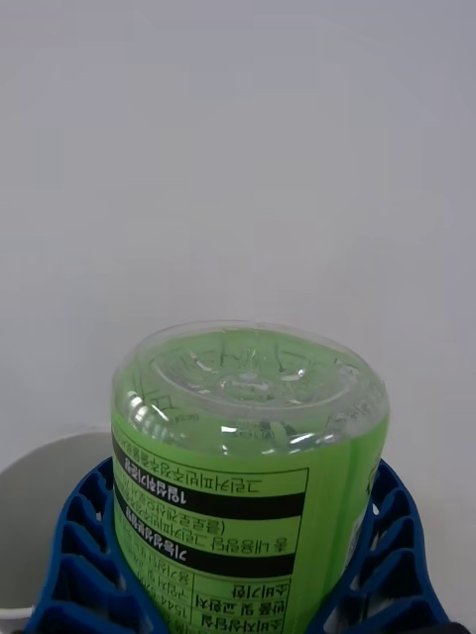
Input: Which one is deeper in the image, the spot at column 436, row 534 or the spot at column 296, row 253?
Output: I think the spot at column 436, row 534.
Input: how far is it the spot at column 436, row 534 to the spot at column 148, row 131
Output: Around 18.9 inches.
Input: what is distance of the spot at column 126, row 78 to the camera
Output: Maybe 12.9 inches.
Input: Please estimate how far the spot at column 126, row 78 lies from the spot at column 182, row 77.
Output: Around 2.1 inches, point to point.
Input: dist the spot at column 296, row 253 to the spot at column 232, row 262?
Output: My estimate is 2.2 inches.
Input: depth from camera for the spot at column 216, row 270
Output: 13.7 inches or so.
